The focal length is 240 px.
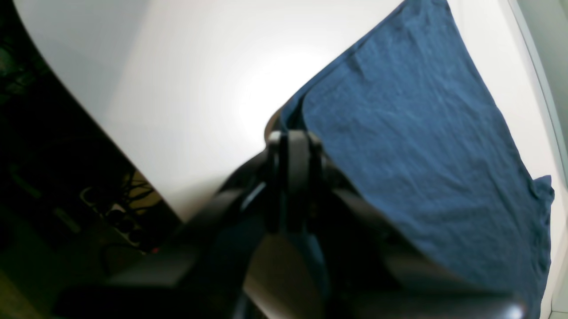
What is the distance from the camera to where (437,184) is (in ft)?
1.04

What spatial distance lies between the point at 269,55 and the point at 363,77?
0.12 metres

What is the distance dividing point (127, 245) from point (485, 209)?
885 mm

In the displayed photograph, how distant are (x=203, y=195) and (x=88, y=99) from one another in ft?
0.33

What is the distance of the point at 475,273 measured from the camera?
0.34m

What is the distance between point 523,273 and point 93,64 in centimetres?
65.7

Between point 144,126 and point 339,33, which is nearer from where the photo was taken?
point 144,126

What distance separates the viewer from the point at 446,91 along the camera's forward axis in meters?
0.34

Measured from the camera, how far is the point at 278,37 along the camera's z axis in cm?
23.3

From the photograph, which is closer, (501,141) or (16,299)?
(501,141)

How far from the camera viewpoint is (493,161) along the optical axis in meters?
0.39

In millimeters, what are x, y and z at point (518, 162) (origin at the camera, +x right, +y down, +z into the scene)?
(409, 1, 424)

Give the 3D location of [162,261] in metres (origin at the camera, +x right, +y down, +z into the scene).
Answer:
(-0.029, 0.023, 0.056)

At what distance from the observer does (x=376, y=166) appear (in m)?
0.27

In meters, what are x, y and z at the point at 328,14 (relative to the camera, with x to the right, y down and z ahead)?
(0.043, -0.162, 0.264)

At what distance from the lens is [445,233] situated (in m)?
0.32

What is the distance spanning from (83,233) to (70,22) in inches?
29.24

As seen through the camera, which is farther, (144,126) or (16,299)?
(16,299)

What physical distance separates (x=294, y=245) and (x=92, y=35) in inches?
8.73

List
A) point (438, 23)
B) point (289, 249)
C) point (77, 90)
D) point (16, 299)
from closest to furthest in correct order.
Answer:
point (77, 90), point (289, 249), point (438, 23), point (16, 299)

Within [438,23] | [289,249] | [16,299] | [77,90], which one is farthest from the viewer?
[16,299]

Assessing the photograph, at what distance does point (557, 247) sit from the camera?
49.7 cm

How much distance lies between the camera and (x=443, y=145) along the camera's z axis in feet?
1.08
